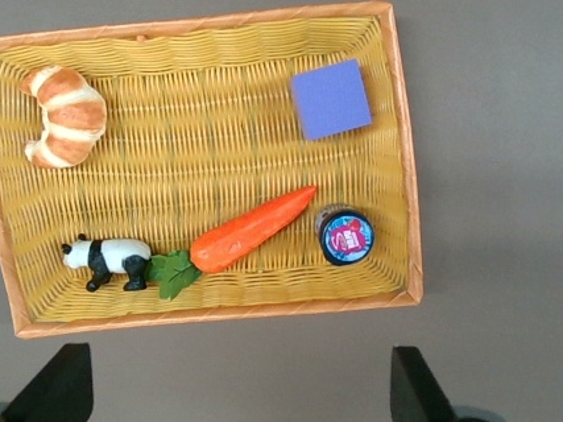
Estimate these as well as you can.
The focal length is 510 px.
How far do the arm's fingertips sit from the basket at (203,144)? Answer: Roughly 15.1 inches.
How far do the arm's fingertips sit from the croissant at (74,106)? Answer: Roughly 15.2 inches.
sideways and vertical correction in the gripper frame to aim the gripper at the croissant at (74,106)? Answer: Left by 7.0 inches; up by 4.2 inches.
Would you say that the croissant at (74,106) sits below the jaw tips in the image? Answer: No.
